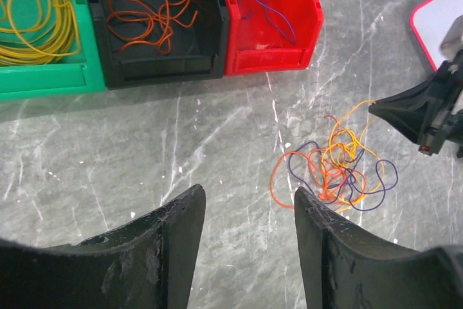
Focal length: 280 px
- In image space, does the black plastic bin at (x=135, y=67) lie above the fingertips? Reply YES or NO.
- YES
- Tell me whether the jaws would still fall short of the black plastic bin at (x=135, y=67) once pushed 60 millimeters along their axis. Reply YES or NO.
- YES
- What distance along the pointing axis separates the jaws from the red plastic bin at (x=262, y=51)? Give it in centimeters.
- 21 centimeters
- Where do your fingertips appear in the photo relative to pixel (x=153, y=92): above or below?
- Below
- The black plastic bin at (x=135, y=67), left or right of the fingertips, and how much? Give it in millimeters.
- Left: 114 millimeters
